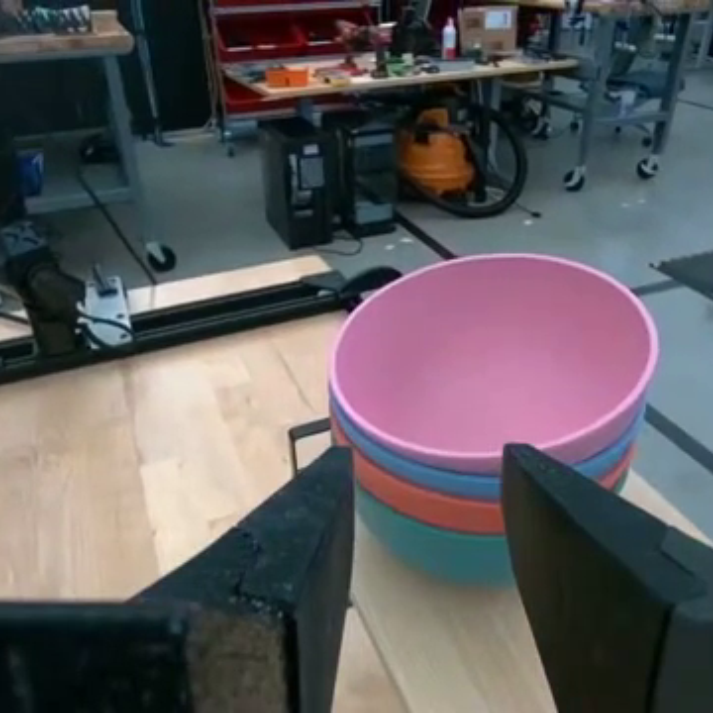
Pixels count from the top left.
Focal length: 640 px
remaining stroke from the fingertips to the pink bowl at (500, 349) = 24 cm
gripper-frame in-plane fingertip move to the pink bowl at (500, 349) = right: 6 cm / down: 6 cm
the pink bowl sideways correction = right: 6 cm
